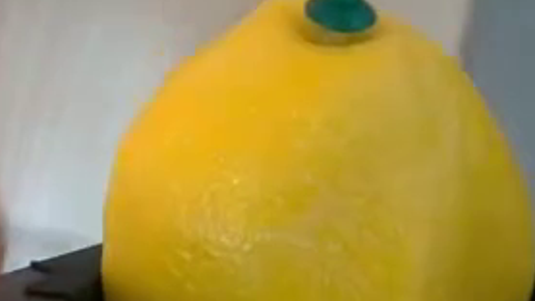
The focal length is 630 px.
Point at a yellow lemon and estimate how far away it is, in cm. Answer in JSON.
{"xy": [317, 265], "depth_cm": 6.5}
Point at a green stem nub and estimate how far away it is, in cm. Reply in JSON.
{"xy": [338, 10], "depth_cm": 7.0}
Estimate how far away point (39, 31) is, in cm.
12.0
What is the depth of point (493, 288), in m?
0.071
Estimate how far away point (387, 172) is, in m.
0.065
